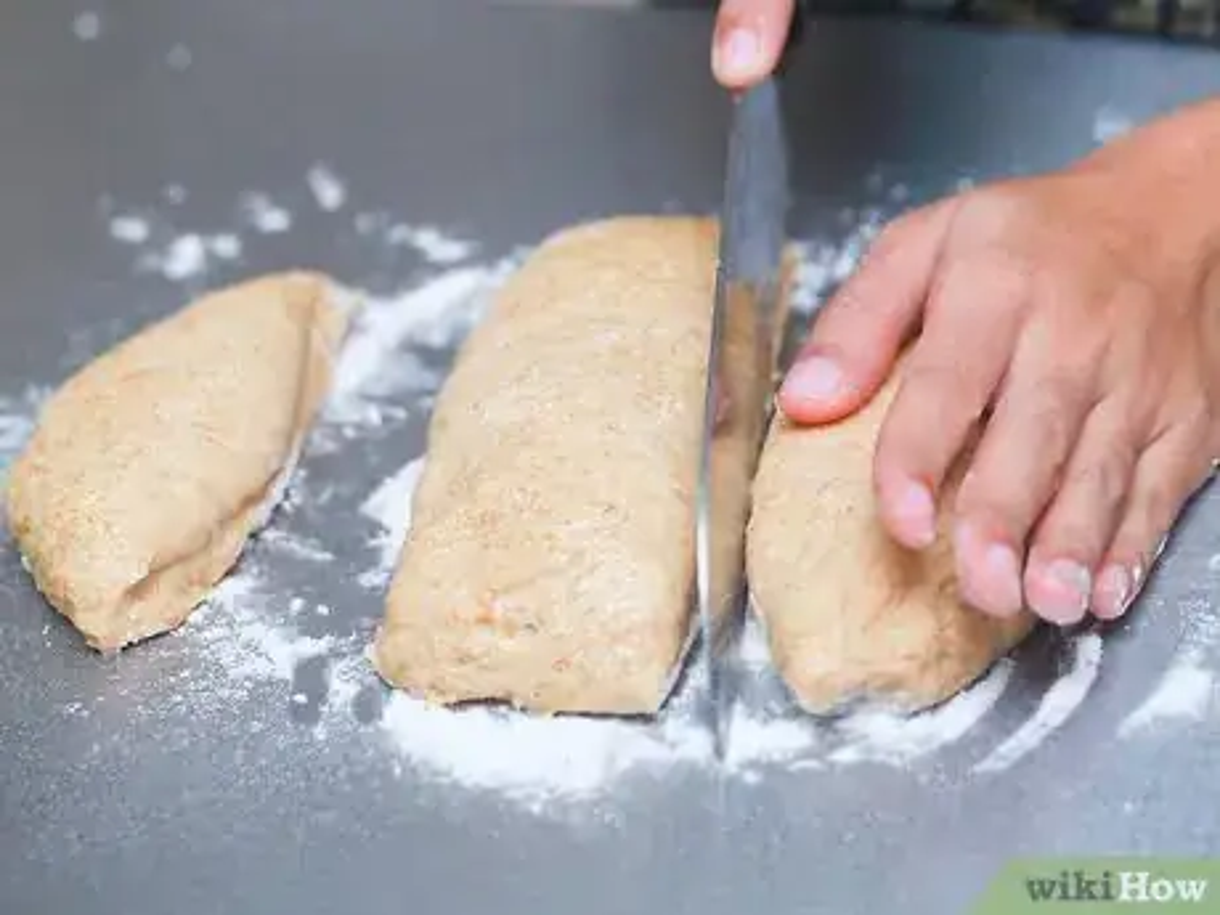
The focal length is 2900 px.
How far away from the viewer does the knife at (738, 369) sit (inches)? Answer in a sentence.
Answer:
The knife at (738, 369) lies at roughly 32.5 inches from the camera.
Tell me: the cut dough piece at (568, 484) or point (1101, 41), which is nearer the camera? Answer in a sentence.
Answer:
From the camera's viewpoint, the closer of the cut dough piece at (568, 484) and point (1101, 41) is the cut dough piece at (568, 484).
Point (571, 430) is how far from the camera (inches)? Answer in a sentence.
Answer:
By my estimate, point (571, 430) is 32.4 inches from the camera.
Camera distance of point (900, 521) (inches)? Tell me briefly.
Answer:
Point (900, 521) lies at roughly 29.4 inches from the camera.
70 inches: is point (11, 560) farther than that from the camera?
Answer:
no
